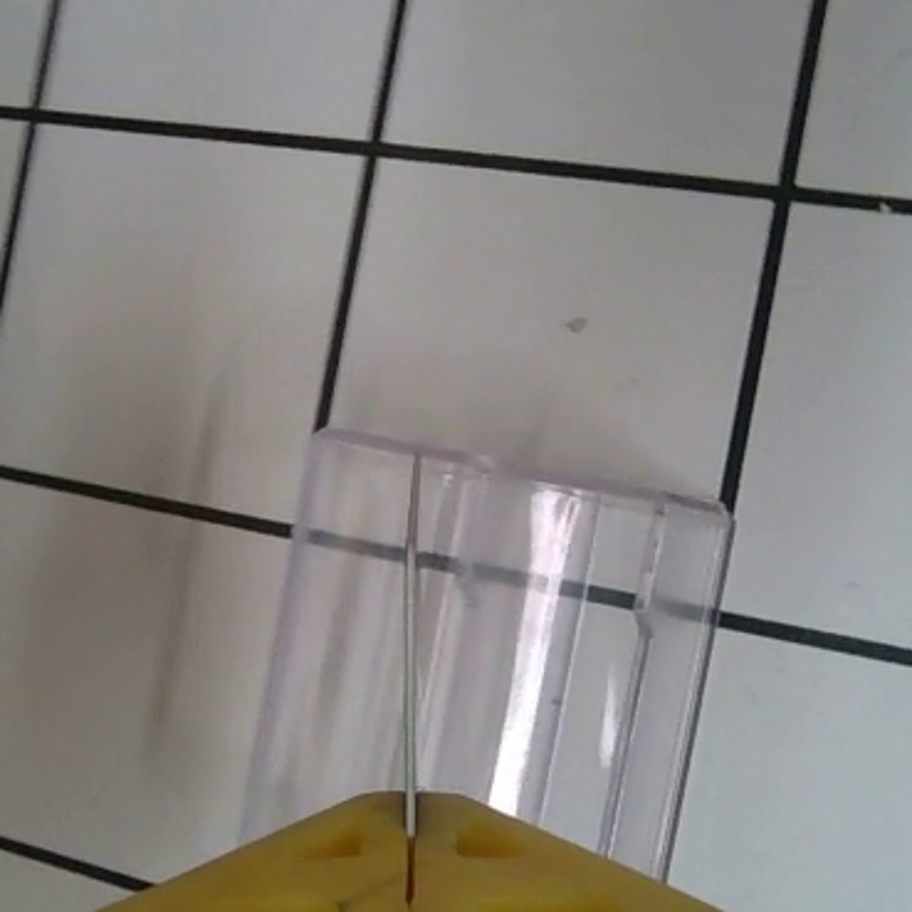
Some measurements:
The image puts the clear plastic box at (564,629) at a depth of 23.2 cm.
